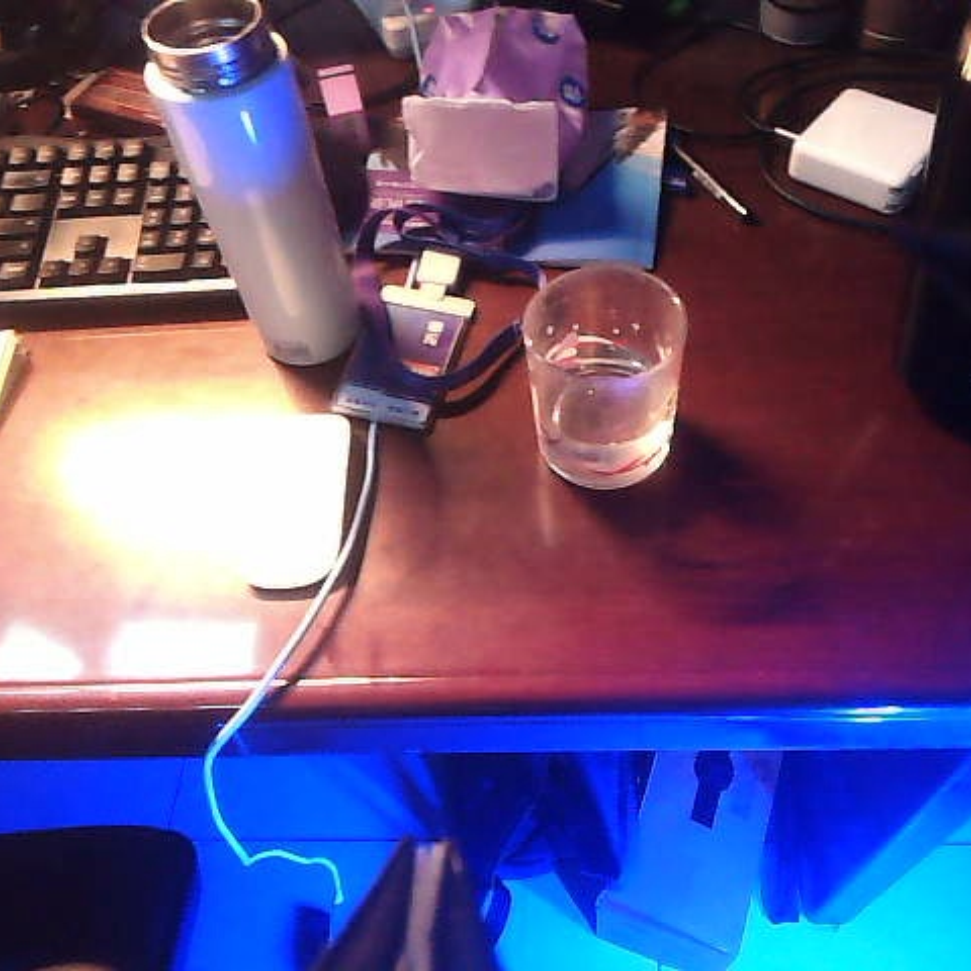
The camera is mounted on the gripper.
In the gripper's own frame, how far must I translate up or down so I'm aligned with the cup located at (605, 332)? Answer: Down: 3.3 inches
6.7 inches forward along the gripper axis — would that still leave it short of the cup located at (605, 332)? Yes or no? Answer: Yes
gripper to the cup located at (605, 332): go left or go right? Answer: right
